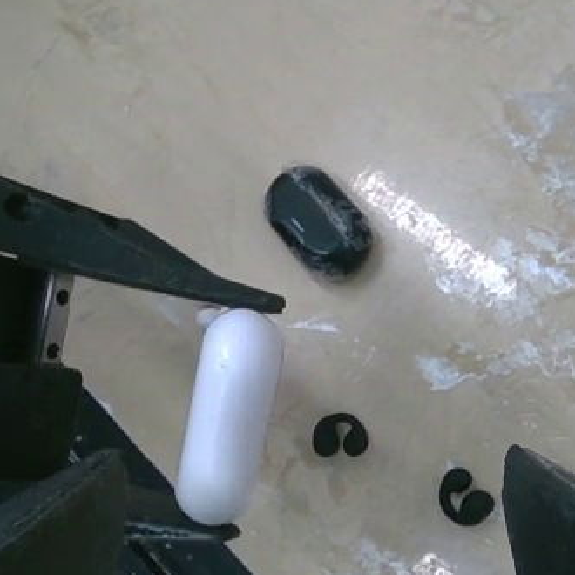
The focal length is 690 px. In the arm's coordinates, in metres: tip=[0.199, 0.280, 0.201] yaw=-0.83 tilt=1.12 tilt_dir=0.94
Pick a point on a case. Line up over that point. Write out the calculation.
Case: at (227, 415)
Where the gripper would land: (461, 493)
Offset right in the picture ≈ -0.040 m
Offset up in the picture ≈ 0.017 m
Picture right, in the arm's axes = (cos(yaw), sin(yaw)) = (cos(-0.83), sin(-0.83)) = (0.675, -0.738)
Picture up, in the arm's axes = (-sin(yaw), cos(yaw)) = (0.738, 0.675)
Move = offset right × picture right + offset up × picture up = -0.040 × (0.675, -0.738) + 0.017 × (0.738, 0.675) = (-0.014, 0.041) m
New position = tip + move = (0.199, 0.280) + (-0.014, 0.041) = (0.185, 0.321) m
Distance to move = √((-0.014)² + 0.041²) = 0.043 m
Lined up to begin with (within 0.02 m)? 0.043 ≥ 0.02, so no
